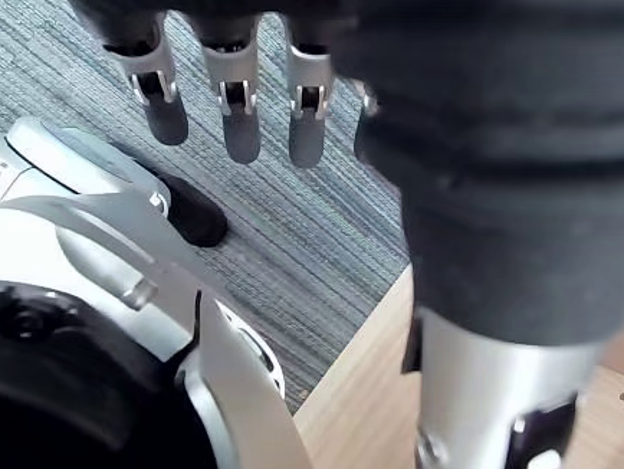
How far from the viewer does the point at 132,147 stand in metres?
0.552

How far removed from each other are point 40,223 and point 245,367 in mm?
72

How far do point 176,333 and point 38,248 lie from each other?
0.046m

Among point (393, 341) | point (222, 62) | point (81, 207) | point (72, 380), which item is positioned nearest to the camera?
point (72, 380)

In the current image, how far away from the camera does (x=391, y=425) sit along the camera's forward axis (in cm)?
65.7

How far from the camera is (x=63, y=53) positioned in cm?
51.5

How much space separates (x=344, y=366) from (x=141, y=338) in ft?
1.890

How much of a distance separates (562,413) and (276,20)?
1.988 feet

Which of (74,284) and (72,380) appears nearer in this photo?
(72,380)

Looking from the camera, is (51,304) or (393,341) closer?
(51,304)

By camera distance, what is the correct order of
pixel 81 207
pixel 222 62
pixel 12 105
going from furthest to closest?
pixel 12 105 → pixel 222 62 → pixel 81 207

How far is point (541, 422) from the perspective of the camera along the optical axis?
0.079 metres

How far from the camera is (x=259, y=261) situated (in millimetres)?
622

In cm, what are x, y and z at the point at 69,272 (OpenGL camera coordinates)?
(-6.7, -1.1, -11.9)

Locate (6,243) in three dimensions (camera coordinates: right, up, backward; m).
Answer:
(-0.085, -0.003, -0.119)

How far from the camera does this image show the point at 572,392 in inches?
3.04

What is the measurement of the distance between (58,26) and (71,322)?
538 mm

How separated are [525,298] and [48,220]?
124 millimetres

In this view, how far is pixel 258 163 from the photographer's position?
0.604 m

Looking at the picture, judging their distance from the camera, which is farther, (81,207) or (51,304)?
(81,207)

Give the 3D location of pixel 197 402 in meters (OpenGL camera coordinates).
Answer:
(-0.028, -0.041, -0.106)

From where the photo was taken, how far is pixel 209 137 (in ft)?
1.903

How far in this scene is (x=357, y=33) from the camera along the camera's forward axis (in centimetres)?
5.4
